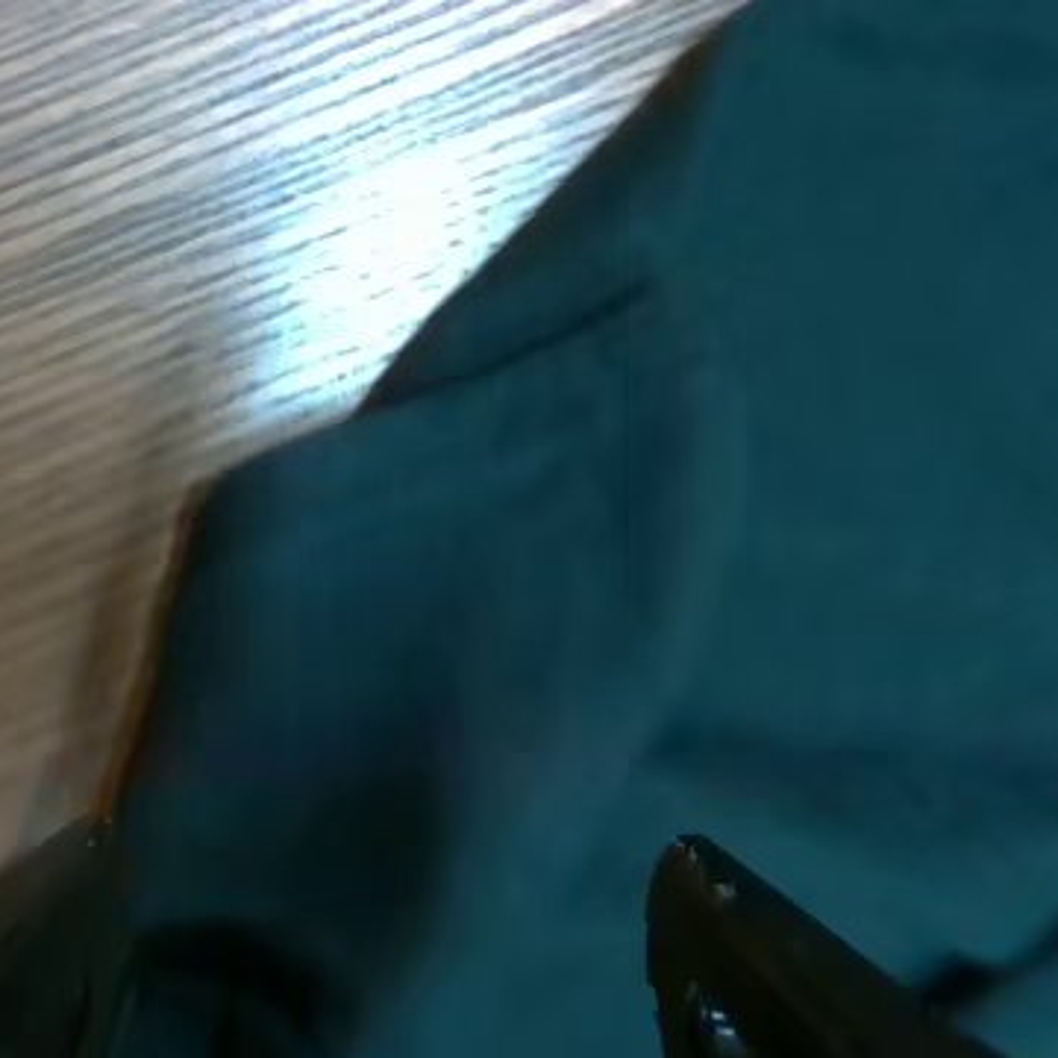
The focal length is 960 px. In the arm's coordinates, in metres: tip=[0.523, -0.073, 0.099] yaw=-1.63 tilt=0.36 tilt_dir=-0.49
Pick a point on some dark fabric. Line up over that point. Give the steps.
Dark fabric: pixel (789, 553)
Going straight down, the gripper lands at: (320, 652)
Offset right in the picture ≈ 0.100 m
Offset up in the picture ≈ 0.015 m
Picture right, in the arm's axes = (cos(yaw), sin(yaw)) = (cos(-1.63), sin(-1.63)) = (-0.059, -0.998)
Picture up, in the arm's axes = (-sin(yaw), cos(yaw)) = (0.998, -0.059)
Move = offset right · picture right + offset up · picture up = 0.100 · (-0.059, -0.998) + 0.015 · (0.998, -0.059) = (0.009, -0.101) m
Target = tip + move = (0.523, -0.073) + (0.009, -0.101) = (0.532, -0.174) m
Length of the move = √(0.009² + (-0.101)²) = 0.101 m
Lined up before the move (within 0.02 m)? 0.101 ≥ 0.02, so no
